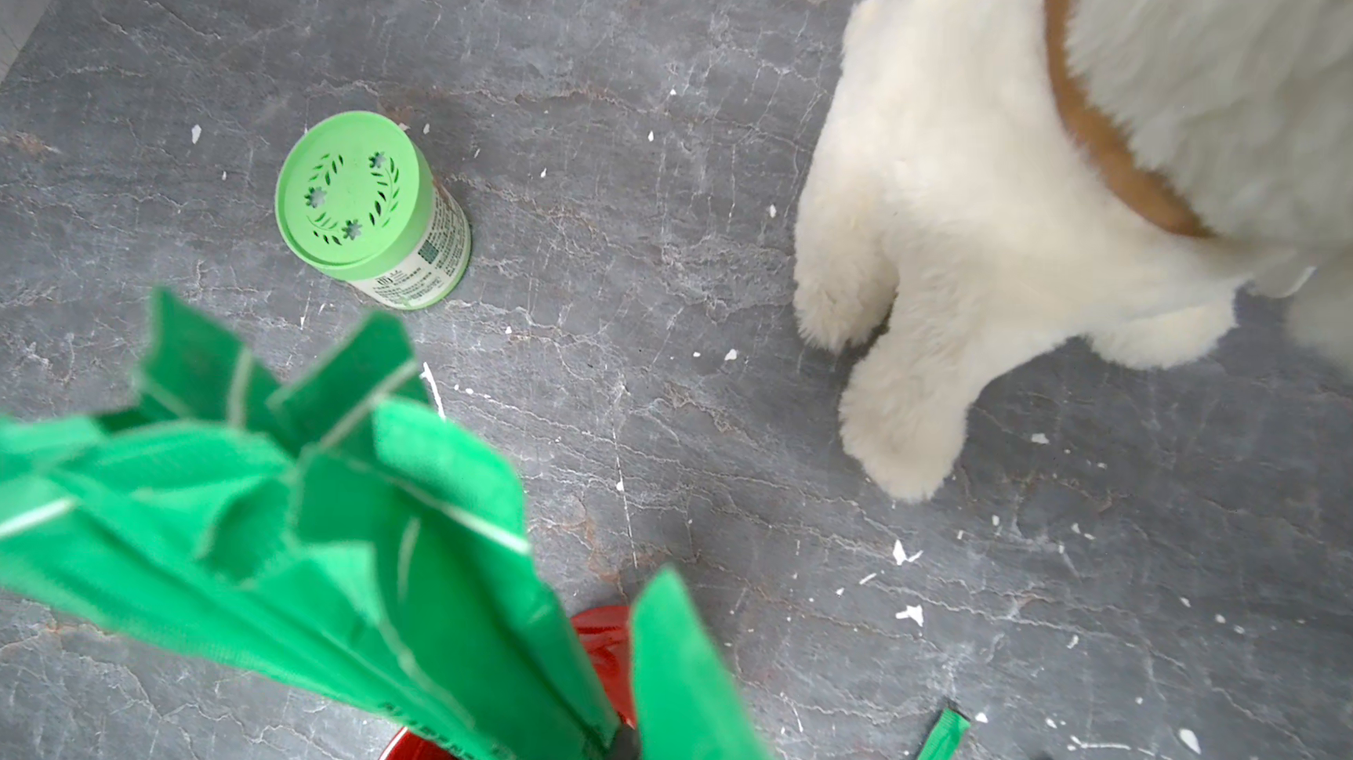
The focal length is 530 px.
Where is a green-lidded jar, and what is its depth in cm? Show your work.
Position in the image: (370, 221)
Opposite edges: (311, 265), (430, 171)
Apparent size = sqrt((430 - 311)^2 + (265 - 171)^2) = 152 px
Physical size ≈ 6.3 cm
Depth = focal length * physical size / apparent size = 530 * 6.3 / 152 = 22.0 cm
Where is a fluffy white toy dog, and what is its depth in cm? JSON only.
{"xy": [992, 227], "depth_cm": 14.5}
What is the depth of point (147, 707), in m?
0.266
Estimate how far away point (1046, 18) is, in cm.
12.9
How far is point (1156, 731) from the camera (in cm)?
21.0
